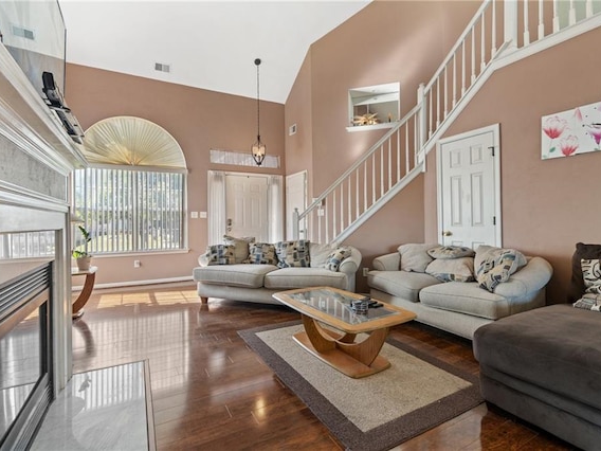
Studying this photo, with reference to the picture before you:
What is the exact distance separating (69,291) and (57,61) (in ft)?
5.16

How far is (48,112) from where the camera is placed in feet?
4.60

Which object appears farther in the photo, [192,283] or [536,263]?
[192,283]

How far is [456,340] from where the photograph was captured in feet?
9.42

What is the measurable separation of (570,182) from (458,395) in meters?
2.16

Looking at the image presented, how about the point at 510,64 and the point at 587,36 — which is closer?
the point at 587,36

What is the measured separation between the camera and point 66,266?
6.84ft

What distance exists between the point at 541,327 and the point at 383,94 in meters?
4.75

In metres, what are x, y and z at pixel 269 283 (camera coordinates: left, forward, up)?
(0.39, 3.76, -0.71)

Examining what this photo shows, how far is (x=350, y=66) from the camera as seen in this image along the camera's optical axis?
545 cm

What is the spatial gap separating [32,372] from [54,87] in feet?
5.05

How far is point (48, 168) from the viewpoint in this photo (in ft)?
5.66

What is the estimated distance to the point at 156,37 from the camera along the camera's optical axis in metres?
4.91

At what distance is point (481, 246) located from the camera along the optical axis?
3.25m

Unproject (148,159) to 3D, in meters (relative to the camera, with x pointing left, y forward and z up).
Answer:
(2.77, 5.47, 1.21)

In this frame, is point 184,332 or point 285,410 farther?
point 184,332

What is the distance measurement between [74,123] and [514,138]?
3855mm

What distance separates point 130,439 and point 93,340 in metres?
1.72

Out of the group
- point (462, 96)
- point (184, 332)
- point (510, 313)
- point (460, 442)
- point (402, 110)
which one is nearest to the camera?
point (460, 442)

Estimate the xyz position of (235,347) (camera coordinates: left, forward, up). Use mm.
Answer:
(583, 2693, -1089)

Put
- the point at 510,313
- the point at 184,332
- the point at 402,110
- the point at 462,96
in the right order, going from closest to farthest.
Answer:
1. the point at 510,313
2. the point at 184,332
3. the point at 462,96
4. the point at 402,110

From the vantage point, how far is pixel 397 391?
6.50 feet

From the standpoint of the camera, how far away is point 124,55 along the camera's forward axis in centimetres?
499
